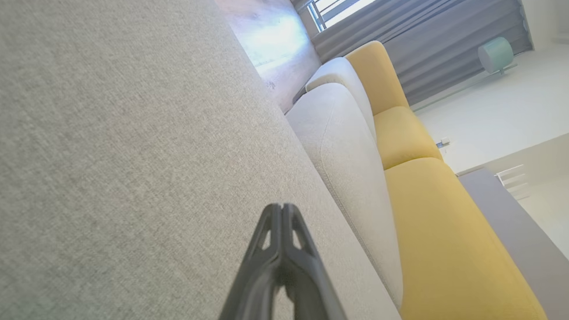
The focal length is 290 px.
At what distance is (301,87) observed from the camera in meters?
2.18

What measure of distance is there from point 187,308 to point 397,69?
372.4 centimetres

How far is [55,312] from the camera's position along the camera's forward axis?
0.10m

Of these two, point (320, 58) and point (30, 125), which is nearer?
point (30, 125)

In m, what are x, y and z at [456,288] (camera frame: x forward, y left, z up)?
(0.790, -0.502, -0.372)

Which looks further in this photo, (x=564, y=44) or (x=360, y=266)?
(x=564, y=44)

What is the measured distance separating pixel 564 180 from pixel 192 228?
226.0 cm

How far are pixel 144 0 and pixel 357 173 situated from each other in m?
0.64

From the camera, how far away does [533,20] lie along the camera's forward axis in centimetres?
295.4

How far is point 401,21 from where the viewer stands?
3.25m

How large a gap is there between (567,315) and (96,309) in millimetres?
1292

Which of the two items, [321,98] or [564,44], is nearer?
[321,98]

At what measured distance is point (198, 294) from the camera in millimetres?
151

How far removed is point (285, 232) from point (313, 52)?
340.7cm

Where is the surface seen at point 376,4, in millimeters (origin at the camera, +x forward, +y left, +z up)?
(3246, -1001, 1676)

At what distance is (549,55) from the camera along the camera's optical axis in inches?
107.36

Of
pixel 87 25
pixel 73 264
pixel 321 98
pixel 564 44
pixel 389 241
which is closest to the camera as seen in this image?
pixel 73 264

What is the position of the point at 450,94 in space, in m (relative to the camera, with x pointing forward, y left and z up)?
(3.147, -1.785, 0.706)

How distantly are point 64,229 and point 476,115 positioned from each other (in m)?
2.87

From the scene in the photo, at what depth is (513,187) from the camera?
5.598ft

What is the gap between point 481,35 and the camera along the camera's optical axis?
313.7cm

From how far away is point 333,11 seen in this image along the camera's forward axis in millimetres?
3451

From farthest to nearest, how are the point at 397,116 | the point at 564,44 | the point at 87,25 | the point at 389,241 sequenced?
the point at 564,44
the point at 397,116
the point at 389,241
the point at 87,25
